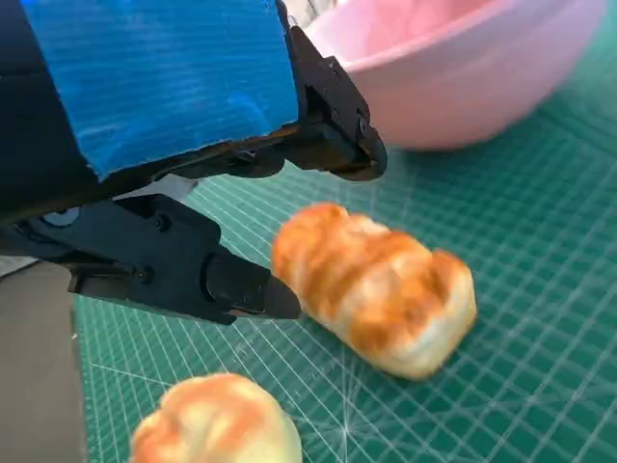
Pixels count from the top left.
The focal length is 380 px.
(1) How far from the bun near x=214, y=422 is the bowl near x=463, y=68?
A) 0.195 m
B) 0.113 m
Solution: A) 0.195 m
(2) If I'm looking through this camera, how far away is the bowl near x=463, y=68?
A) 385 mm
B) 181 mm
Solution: B) 181 mm
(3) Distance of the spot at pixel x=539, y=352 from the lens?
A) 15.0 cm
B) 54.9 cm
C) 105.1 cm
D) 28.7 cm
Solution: A) 15.0 cm
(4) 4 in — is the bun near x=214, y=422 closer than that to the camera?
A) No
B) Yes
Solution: A) No
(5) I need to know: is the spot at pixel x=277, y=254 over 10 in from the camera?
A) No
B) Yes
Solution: A) No
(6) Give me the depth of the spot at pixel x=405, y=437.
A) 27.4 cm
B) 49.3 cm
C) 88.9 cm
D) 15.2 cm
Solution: D) 15.2 cm
